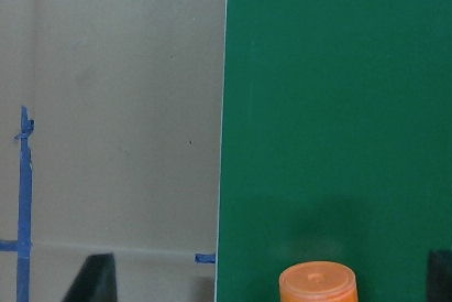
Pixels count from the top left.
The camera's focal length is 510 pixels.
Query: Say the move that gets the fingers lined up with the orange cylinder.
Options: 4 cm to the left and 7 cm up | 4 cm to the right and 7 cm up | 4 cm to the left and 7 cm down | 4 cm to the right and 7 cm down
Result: 4 cm to the right and 7 cm down
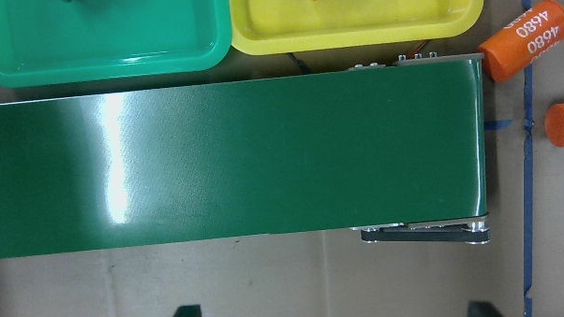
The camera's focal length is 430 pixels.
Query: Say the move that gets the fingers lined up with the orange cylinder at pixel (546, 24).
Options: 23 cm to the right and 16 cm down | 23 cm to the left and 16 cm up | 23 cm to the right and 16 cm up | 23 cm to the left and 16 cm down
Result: 23 cm to the right and 16 cm up
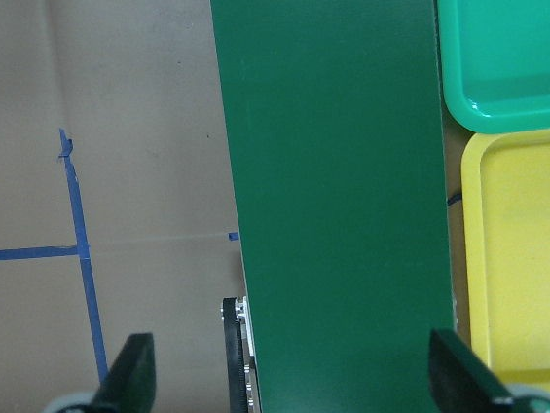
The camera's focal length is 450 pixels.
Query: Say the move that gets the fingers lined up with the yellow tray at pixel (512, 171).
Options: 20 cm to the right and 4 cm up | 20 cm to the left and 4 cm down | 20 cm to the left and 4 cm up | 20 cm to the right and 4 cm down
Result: 20 cm to the right and 4 cm up
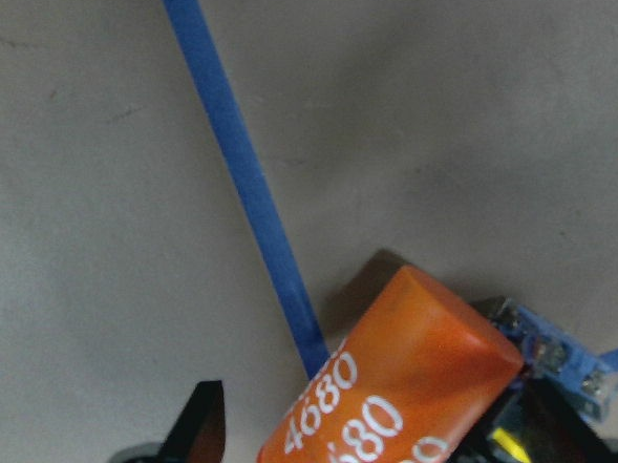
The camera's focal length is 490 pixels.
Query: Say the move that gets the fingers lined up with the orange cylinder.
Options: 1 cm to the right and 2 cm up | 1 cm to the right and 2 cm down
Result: 1 cm to the right and 2 cm up
